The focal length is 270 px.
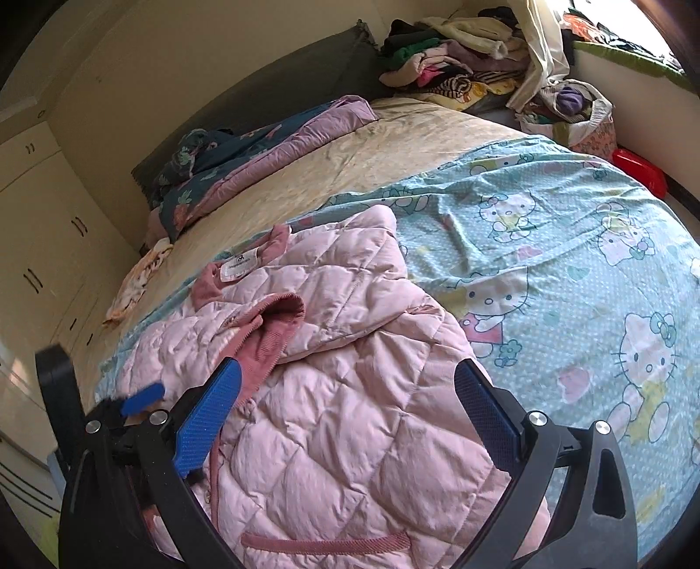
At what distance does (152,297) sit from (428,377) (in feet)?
3.12

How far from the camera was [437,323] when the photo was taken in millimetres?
220

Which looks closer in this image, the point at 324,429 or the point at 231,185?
the point at 324,429

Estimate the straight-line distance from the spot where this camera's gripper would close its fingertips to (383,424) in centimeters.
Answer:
8.0

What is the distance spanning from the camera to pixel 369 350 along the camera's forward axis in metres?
0.23

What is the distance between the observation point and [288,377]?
24.7 cm

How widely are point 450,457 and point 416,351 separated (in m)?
0.09

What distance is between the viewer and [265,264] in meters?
0.41

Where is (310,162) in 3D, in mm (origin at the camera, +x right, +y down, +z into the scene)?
(-138, -457, 904)

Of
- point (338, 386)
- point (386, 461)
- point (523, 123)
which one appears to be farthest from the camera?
point (523, 123)

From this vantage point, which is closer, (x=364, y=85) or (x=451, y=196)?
(x=451, y=196)

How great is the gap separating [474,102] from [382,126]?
26.84 inches

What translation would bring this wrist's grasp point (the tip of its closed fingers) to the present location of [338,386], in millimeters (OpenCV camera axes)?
(-10, 49, 92)

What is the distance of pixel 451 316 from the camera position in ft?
0.75

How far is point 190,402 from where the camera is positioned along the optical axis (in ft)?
0.25

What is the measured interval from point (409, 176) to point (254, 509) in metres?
0.58

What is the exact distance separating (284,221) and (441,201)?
0.38 metres

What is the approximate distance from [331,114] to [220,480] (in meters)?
1.24

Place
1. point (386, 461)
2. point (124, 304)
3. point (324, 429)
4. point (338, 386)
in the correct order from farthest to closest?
point (124, 304) > point (338, 386) > point (324, 429) > point (386, 461)

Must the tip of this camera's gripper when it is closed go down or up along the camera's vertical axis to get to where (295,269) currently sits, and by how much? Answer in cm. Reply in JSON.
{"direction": "up", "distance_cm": 5.9}

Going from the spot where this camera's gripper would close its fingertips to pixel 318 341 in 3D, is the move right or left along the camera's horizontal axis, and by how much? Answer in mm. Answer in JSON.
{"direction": "left", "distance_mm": 29}

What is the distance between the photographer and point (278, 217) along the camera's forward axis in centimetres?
64.3

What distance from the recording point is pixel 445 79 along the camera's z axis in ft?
3.36

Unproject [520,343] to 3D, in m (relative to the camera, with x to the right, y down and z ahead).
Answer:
(0.146, 0.048, 0.190)

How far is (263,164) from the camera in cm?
104.4

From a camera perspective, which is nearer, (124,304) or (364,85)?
(124,304)

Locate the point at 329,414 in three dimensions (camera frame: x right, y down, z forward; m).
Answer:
(-0.015, 0.104, 0.201)
